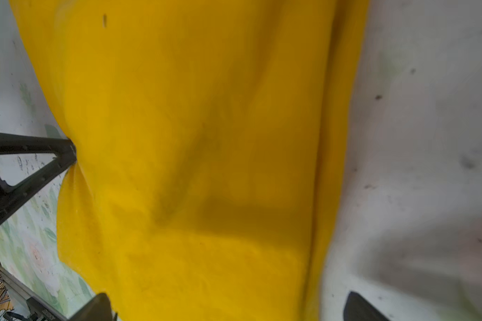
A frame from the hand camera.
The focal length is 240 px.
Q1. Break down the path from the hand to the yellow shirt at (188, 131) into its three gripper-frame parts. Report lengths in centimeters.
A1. left by 1.4, up by 5.8, forward by 3.1

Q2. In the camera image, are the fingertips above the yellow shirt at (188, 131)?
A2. no

